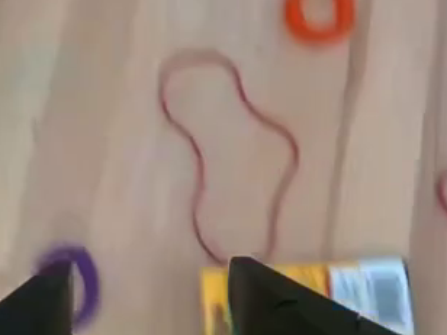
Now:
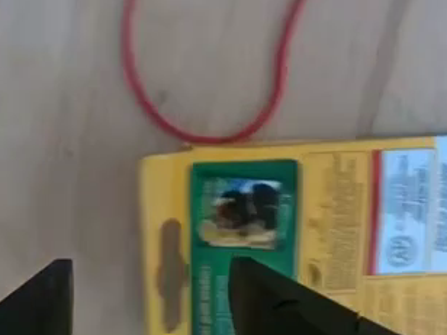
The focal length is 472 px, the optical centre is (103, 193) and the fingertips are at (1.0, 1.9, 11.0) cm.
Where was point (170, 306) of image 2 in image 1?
out of view
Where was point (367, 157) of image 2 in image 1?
[320, 270]
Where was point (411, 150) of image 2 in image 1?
[344, 267]
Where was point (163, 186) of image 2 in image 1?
[213, 284]
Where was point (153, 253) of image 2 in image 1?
[209, 320]
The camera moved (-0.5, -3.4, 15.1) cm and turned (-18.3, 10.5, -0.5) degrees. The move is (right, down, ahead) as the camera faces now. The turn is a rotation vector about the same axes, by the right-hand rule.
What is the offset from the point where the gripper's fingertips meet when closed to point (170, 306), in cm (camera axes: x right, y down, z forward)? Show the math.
In image 1: out of view, so can't triangulate
Depth ≈ 14.0 cm
Right of the camera = (x − centre x) × depth ÷ focal length = (170 − 103) × 14.0 ÷ 472 = 2.0 cm
Down from the camera = (y − centre y) × depth ÷ focal length = (306 − 193) × 14.0 ÷ 472 = 3.4 cm
From the fingertips = (right, down, depth) − fingertips = (2.0, 3.4, 14.0) − (1.0, 1.9, 11.0) = (1.0, 1.5, 3.0) cm
Between the fingers? no
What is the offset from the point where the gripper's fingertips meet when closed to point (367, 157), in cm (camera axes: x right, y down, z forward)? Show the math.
In image 1: (320, 270)
Lens distortion: small
Corrected for the turn = (320, 270) rotated by (18.3, -10.5, 0.5) degrees = (222, 119)
Disparity in x = 222 − 367 = -145 px
Pixels from centre = 222 − 103 = 119 px
Depth = (focal length × move right − pixels from centre × move ahead) ÷ disparity = (472 × (-0.5) − 119 × 15.1) ÷ (-145) = (-236 − 1796.9) ÷ (-145) = -2032.9 ÷ (-145) = 14.0 cm
Right of the camera = (x − centre x) × depth ÷ focal length = (367 − 103) × 14.0 ÷ 472 = 7.8 cm
Down from the camera = (y − centre y) × depth ÷ focal length = (157 − 193) × 14.0 ÷ 472 = -1.1 cm
From the fingertips = (right, down, depth) − fingertips = (7.8, -1.1, 14.0) − (1.0, 1.9, 11.0) = (6.8, -3.0, 3.0) cm
Between the fingers? no
